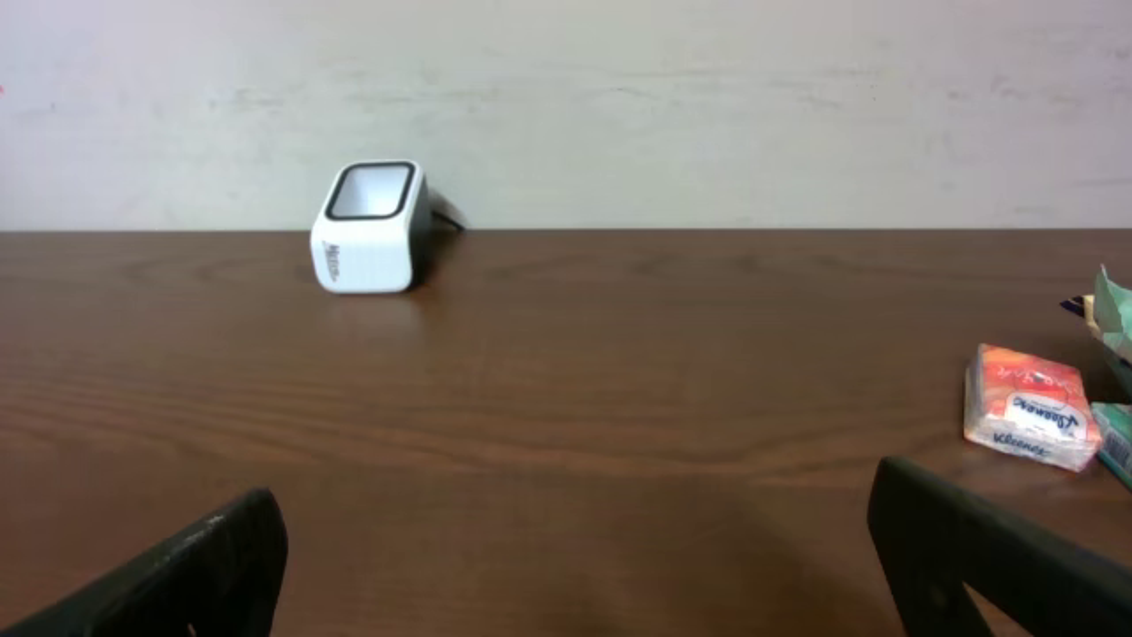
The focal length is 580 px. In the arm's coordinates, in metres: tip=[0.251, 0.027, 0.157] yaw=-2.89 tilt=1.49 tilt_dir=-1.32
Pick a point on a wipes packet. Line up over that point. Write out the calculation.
Wipes packet: pixel (1028, 418)
Going straight down, the gripper lands: below the image
Offset right in the image ≈ 0.246 m
Offset up in the image ≈ 0.176 m
Image right, in the arm's axes = (cos(yaw), sin(yaw)) = (cos(-2.89), sin(-2.89)) = (-0.969, -0.249)
Image up, in the arm's axes = (-sin(yaw), cos(yaw)) = (0.249, -0.969)
Move = offset right × image right + offset up × image up = 0.246 × (-0.969, -0.249) + 0.176 × (0.249, -0.969) = (-0.195, -0.232) m
Target = tip + move = (0.251, 0.027) + (-0.195, -0.232) = (0.056, -0.205) m
Distance to move = √((-0.195)² + (-0.232)²) = 0.303 m
Lined up before the move (within 0.02 m)? 0.303 ≥ 0.02, so no
